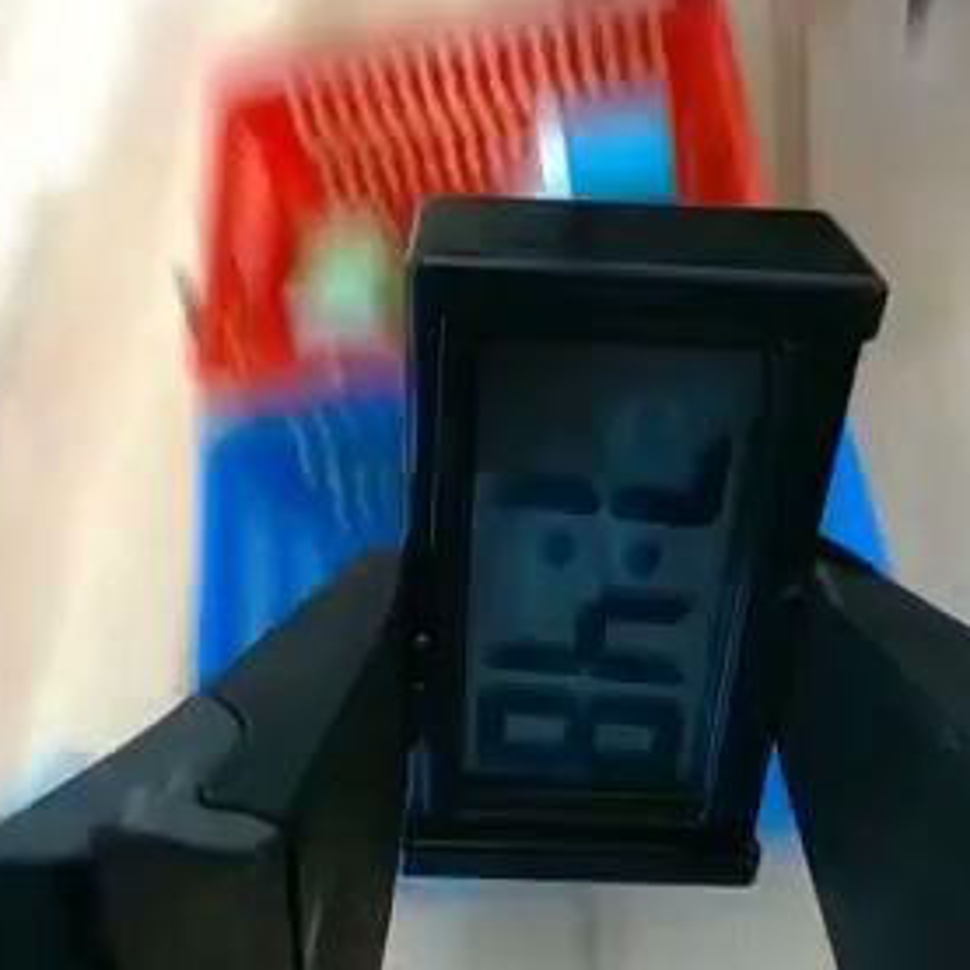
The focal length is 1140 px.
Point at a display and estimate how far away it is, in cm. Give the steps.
Location: (614, 425)
Opposite edges: (473, 555), (742, 573)
Apparent size = sqrt((742 - 473)**2 + (573 - 555)**2) = 270 px
Physical size ~ 2.3 cm
Depth = focal length * physical size / apparent size = 1140 * 2.3 / 270 = 9.7 cm
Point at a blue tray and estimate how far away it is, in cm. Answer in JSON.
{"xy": [306, 492], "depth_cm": 28.3}
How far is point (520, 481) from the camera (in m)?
0.093
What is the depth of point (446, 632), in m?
0.098
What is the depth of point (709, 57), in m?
0.323
